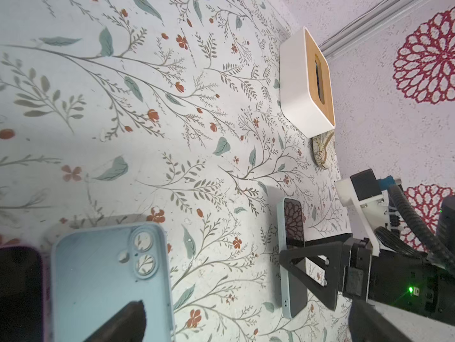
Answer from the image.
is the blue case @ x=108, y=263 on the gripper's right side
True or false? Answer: False
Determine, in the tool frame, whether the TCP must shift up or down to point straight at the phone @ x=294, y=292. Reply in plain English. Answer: For pointing at the phone @ x=294, y=292, the required vertical shift in the gripper's frame is down.
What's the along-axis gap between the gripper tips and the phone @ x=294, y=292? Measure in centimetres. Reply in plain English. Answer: Only counting the approach direction, the phone @ x=294, y=292 is forward of the fingertip plane by 14.1 cm.
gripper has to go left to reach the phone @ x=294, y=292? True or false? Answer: False
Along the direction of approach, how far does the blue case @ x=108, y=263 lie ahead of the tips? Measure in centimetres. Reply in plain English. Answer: The along-axis distance from the fingertips to the blue case @ x=108, y=263 works out to 6.1 cm.
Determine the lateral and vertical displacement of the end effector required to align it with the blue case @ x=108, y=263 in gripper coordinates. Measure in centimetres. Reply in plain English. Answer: Aligning the claw with the blue case @ x=108, y=263 in gripper coordinates takes 10.1 cm left and 3.0 cm down.
